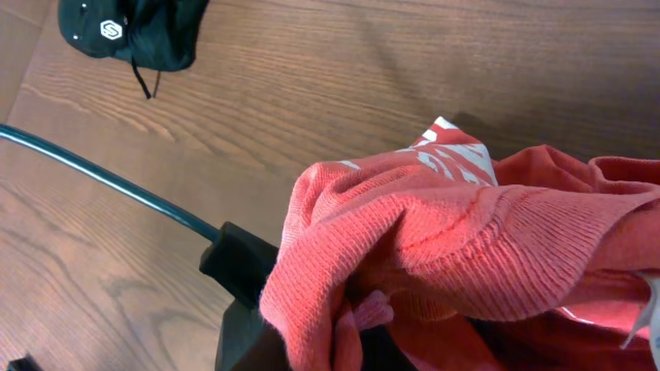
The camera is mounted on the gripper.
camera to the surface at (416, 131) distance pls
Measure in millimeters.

303

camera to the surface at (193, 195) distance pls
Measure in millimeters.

412

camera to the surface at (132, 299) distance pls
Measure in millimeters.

428

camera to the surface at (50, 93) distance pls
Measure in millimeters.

620

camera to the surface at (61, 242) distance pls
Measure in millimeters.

521

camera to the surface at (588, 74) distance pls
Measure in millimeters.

252

